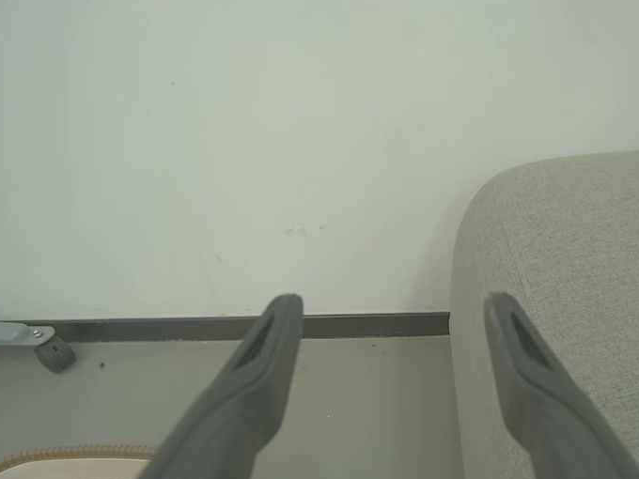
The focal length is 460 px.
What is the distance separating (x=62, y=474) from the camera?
1.665 feet

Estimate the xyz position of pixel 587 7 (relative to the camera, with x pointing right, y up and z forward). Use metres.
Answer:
(0.285, 0.252, 0.468)

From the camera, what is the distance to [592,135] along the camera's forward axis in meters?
0.525

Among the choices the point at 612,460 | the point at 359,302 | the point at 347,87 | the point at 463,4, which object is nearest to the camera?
the point at 612,460

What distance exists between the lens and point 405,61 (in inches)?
21.38

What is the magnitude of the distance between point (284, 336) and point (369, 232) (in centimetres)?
57.4

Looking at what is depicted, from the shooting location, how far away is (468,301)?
430mm

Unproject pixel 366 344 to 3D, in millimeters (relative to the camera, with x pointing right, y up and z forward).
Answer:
(78, -174, 758)

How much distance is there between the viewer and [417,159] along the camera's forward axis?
595mm

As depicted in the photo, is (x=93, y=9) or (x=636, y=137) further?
(x=93, y=9)

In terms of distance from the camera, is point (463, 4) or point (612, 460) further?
point (463, 4)

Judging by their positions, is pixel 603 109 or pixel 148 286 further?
pixel 148 286

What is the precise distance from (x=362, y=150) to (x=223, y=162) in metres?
0.189

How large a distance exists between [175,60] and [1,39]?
0.714 feet

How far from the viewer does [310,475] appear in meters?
0.573

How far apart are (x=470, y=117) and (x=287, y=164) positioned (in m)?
0.246

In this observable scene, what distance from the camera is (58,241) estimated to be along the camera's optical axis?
79.3 cm

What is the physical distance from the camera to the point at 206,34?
23.00 inches

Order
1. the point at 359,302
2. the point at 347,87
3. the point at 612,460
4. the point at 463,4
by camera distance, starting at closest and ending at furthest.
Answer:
1. the point at 612,460
2. the point at 463,4
3. the point at 347,87
4. the point at 359,302

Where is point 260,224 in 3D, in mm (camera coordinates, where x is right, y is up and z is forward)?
(-80, 22, 700)

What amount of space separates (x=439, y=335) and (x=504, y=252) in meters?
0.391

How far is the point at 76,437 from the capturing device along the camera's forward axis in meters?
0.703

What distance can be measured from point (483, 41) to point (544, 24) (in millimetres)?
67
